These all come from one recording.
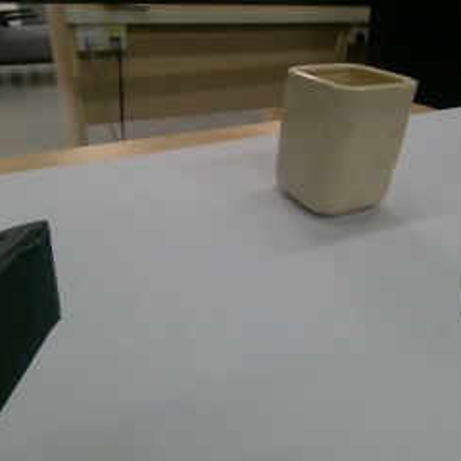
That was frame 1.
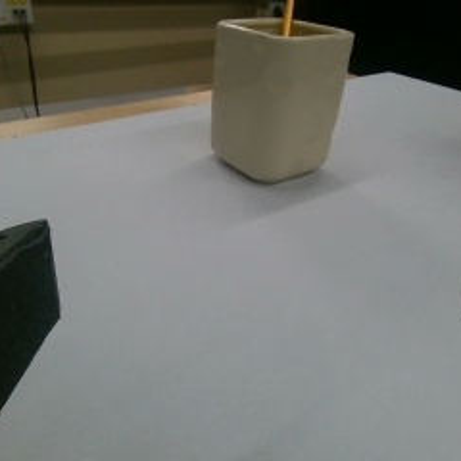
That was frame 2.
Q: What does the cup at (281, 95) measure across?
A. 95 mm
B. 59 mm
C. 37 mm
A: A
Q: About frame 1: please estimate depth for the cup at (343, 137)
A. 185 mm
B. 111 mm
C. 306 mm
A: C
